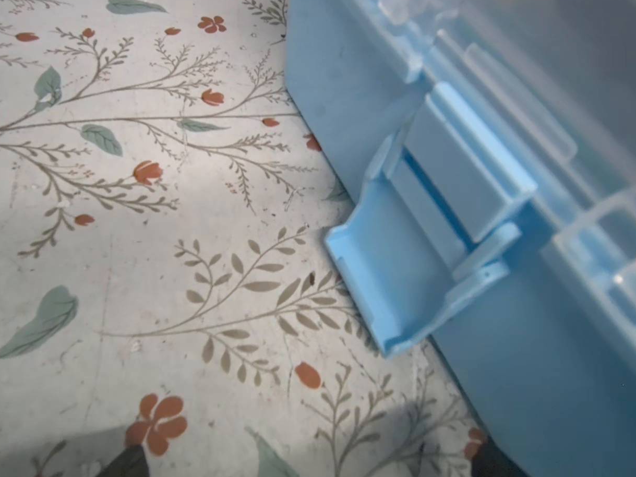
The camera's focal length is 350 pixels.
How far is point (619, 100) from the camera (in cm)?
6.2
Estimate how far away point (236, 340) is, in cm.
12.1
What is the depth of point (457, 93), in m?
0.08
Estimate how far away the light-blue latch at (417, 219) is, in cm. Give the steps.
True size ≈ 4.8 cm
Opposite edges: (370, 162), (480, 293)
Apparent size = √((480 - 370)² + (293 - 162)²) = 171 px
Distance from the camera = focal length × true size / apparent size = 350 × 4.8 / 171 = 9.8 cm
